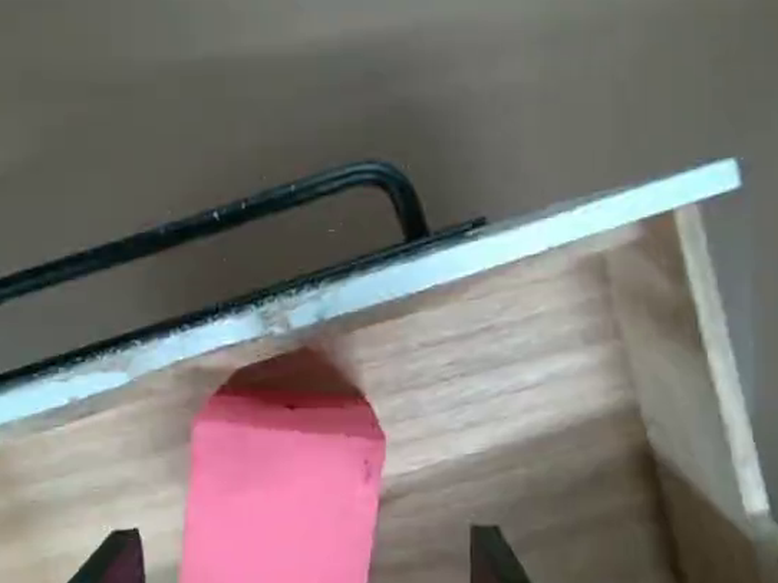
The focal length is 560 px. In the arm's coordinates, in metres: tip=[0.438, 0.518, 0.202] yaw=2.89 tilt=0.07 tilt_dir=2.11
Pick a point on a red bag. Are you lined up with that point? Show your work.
Red bag: at (283, 477)
Spot straight below the gripper: (311, 503)
Error right in the image ≈ -0.009 m
Error up in the image ≈ 0.009 m
Image right, in the arm's axes = (cos(yaw), sin(yaw)) = (cos(2.89), sin(2.89)) = (-0.969, 0.249)
Image up, in the arm's axes = (-sin(yaw), cos(yaw)) = (-0.249, -0.969)
Move = error right × image right + error up × image up = -0.009 × (-0.969, 0.249) + 0.009 × (-0.249, -0.969) = (0.006, -0.011) m
New position = tip + move = (0.438, 0.518) + (0.006, -0.011) = (0.444, 0.507) m
Length of the move = √(0.006² + (-0.011)²) = 0.013 m
Lined up (within 0.02 m)? 0.013 < 0.02, so yes
